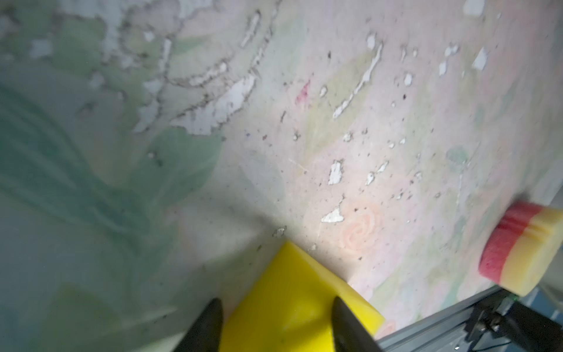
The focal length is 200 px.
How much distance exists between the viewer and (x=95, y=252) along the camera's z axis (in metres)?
0.07

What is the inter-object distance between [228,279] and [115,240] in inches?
1.92

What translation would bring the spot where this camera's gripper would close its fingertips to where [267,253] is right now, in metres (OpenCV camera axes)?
(-0.002, -0.022, 0.007)

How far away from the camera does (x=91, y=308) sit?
7.3 cm

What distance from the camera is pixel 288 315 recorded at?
0.278ft

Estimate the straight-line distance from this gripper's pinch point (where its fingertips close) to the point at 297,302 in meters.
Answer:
0.01

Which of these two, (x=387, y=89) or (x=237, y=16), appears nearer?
(x=237, y=16)

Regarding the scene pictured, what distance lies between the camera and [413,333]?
0.23m

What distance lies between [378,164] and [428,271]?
0.486 feet

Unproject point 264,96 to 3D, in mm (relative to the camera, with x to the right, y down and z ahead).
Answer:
(-4, -36, 79)

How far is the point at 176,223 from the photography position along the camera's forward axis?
3.06 inches

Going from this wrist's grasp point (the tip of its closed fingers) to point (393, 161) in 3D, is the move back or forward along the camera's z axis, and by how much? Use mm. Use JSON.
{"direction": "forward", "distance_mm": 30}

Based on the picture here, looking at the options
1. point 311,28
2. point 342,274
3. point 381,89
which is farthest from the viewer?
point 342,274

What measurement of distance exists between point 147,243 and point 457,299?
36.5 centimetres

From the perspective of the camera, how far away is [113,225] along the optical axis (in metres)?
0.07

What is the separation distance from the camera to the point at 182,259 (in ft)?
0.27

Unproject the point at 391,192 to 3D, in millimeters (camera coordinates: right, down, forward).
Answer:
(79, 0, 132)

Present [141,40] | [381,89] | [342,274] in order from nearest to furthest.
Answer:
[141,40], [381,89], [342,274]

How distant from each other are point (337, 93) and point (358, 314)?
0.337ft

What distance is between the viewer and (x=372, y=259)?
146mm

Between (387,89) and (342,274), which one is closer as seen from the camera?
(387,89)

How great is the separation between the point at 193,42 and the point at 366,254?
148 mm

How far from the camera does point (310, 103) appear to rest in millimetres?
88

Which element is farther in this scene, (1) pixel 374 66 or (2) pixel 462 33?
(2) pixel 462 33

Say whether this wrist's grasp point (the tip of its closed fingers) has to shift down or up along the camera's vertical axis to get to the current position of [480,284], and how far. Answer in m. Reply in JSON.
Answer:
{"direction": "down", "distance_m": 0.075}

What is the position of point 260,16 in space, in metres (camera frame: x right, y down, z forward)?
(-0.005, -0.058, 0.070)

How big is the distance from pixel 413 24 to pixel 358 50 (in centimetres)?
3.8
